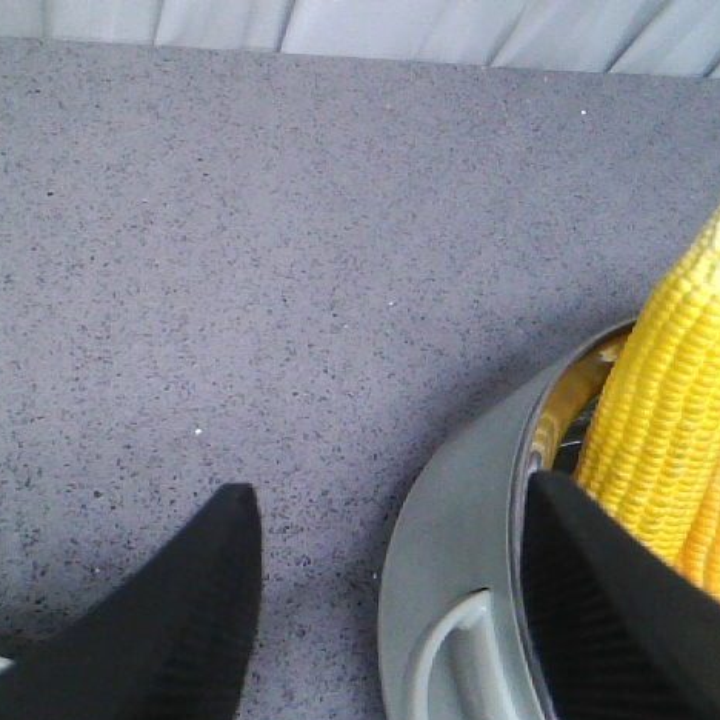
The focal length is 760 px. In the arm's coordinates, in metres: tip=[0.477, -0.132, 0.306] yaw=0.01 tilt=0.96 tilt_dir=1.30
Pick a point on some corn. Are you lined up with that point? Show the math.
Corn: at (676, 388)
Going straight down, the gripper lands at: (163, 674)
Offset right in the image: about 0.140 m
Offset up in the image: about 0.083 m
Image right, in the arm's axes = (cos(yaw), sin(yaw)) = (cos(0.01), sin(0.01)) = (1.000, 0.010)
Image up, in the arm's axes = (-sin(yaw), cos(yaw)) = (-0.010, 1.000)
Move = offset right * image right + offset up * image up = 0.140 * (1.000, 0.010) + 0.083 * (-0.010, 1.000) = (0.139, 0.084) m
Target = tip + move = (0.477, -0.132) + (0.139, 0.084) = (0.616, -0.048) m
Length of the move = sqrt(0.139^2 + 0.084^2) = 0.162 m
Lined up (within 0.02 m)? 0.162 >= 0.02, so no
